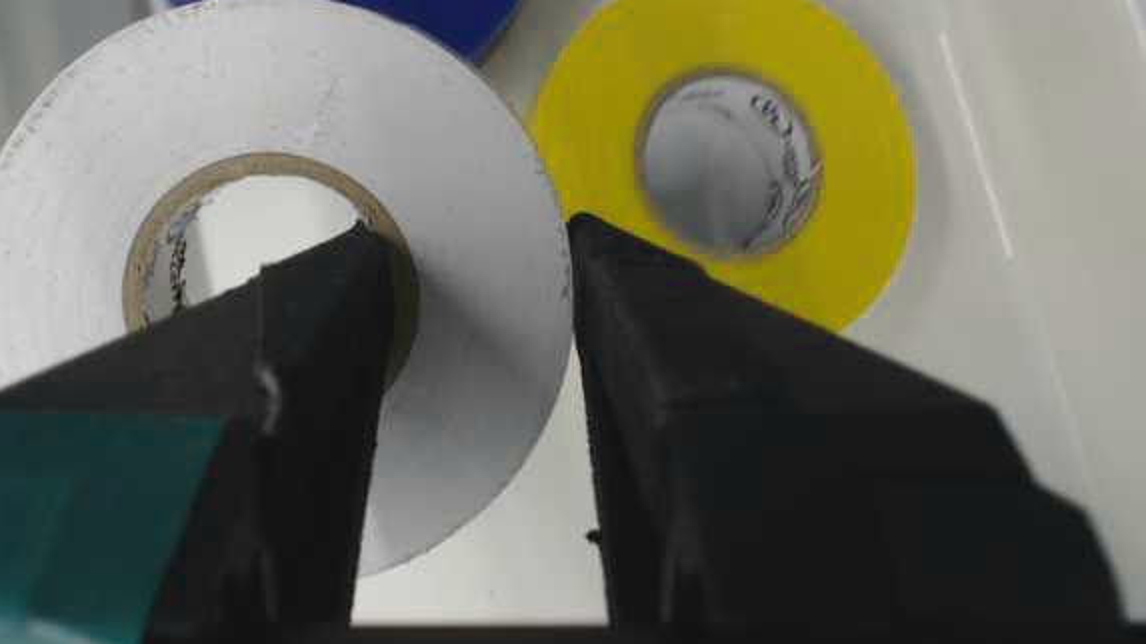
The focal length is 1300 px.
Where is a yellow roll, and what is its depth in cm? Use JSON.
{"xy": [687, 29], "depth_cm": 24.3}
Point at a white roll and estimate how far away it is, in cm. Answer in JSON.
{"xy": [321, 81], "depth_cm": 13.9}
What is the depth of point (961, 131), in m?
0.269
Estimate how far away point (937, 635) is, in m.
0.079
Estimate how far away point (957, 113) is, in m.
0.270
